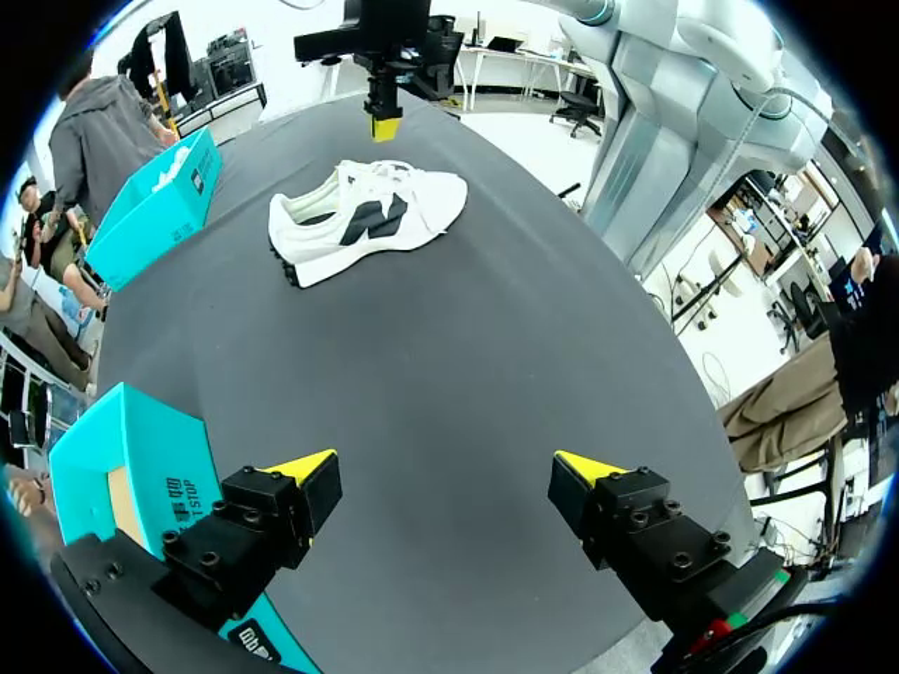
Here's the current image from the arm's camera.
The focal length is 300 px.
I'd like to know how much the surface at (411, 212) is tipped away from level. 54°
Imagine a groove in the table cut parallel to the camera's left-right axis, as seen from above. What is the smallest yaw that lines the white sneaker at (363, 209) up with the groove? 26°
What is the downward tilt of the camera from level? 62°
